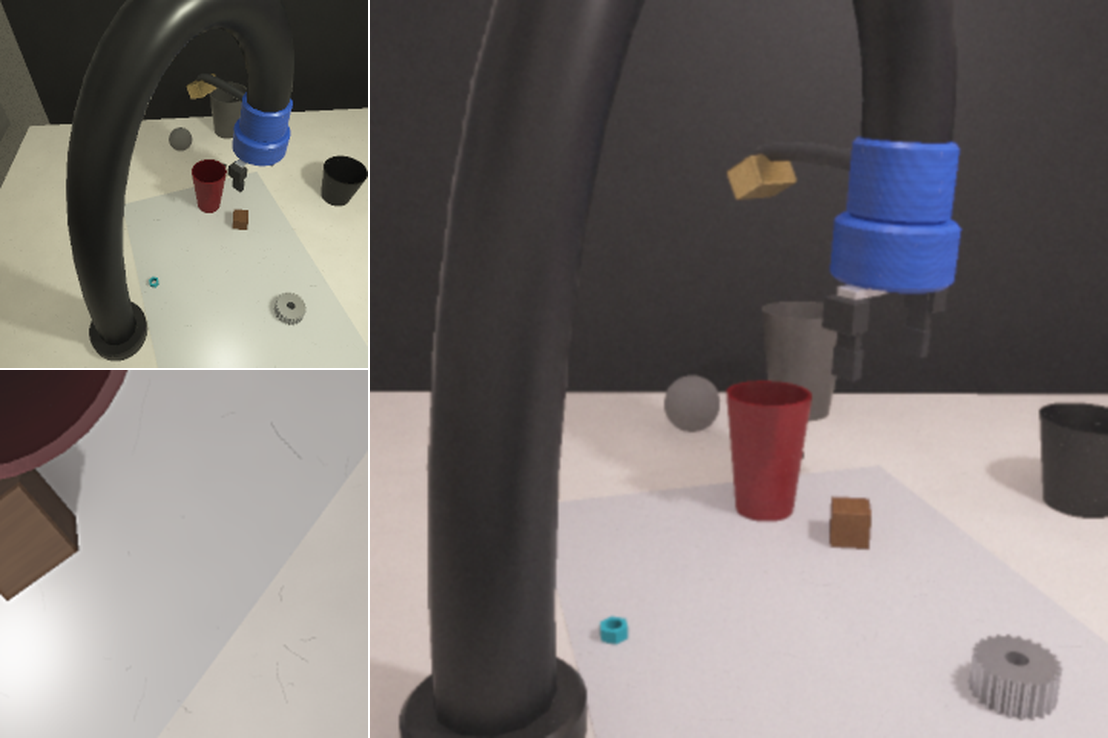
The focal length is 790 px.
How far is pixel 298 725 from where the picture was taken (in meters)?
0.321

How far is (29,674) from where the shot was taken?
29.1 cm

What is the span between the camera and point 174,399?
0.254 meters

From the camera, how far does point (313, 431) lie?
267 mm

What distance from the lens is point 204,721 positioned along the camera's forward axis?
313 mm

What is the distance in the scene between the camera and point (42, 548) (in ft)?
0.780

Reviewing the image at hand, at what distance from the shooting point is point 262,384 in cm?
25.7
